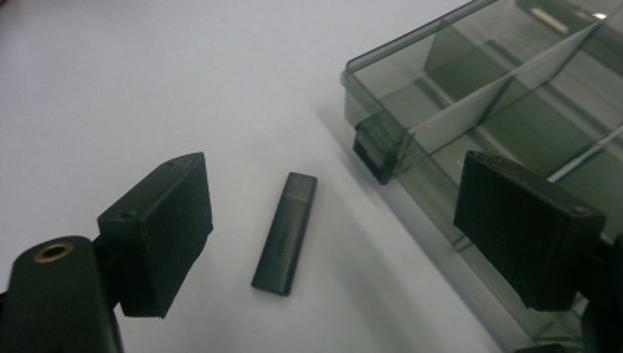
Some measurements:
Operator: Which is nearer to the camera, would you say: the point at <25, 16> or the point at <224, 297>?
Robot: the point at <224, 297>
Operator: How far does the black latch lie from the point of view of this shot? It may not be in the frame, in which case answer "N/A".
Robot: approximately 5.9 inches
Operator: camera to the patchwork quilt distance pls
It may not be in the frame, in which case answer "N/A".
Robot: N/A
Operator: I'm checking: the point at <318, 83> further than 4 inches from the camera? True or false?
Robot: true
